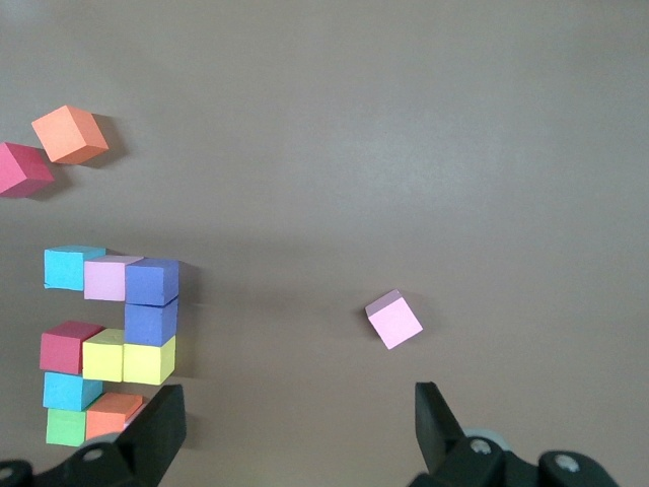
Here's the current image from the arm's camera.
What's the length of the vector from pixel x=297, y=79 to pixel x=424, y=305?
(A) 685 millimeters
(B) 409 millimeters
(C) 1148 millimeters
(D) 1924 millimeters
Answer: (B)
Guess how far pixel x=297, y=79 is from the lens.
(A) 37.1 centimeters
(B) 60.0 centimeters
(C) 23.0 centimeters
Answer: (B)
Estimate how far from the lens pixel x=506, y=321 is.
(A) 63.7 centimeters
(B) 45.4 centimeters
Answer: (A)
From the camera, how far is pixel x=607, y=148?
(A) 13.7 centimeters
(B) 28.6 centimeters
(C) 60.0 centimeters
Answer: (C)
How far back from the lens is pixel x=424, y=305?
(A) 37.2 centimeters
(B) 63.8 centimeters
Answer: (B)
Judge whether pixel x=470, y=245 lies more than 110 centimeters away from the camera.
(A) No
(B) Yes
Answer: (A)
